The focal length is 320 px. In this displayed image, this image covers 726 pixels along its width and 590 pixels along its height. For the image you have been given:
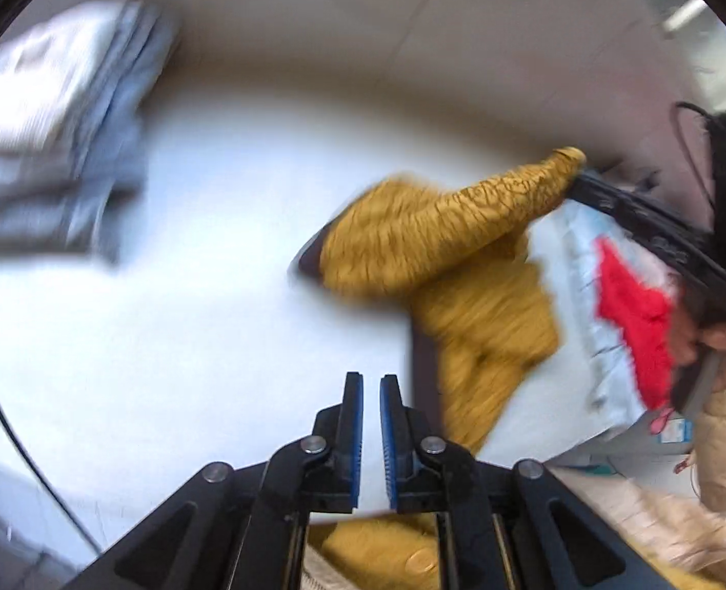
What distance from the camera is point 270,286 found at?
18.2 cm

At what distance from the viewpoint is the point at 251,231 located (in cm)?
18.7

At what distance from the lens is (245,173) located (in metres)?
0.196

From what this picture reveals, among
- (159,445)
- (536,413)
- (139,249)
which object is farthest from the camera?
(536,413)

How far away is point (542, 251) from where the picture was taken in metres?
0.281

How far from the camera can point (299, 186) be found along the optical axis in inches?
8.17

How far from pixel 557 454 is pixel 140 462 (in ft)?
1.076

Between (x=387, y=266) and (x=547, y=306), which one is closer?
(x=387, y=266)

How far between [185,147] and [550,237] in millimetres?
353

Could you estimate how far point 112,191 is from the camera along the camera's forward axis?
158 mm

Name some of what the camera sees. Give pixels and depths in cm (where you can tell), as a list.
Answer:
- mustard pants (463,260)
- red garment (632,311): 28.7 cm

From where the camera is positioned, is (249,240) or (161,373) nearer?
(161,373)

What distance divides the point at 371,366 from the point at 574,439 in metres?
0.231

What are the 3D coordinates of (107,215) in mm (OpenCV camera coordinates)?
(-161, -51, 145)

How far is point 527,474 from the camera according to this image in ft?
0.188

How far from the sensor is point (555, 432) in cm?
22.9

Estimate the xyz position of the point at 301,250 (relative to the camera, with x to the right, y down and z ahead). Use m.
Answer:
(-0.038, -0.028, 0.194)

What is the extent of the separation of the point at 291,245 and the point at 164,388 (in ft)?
0.383
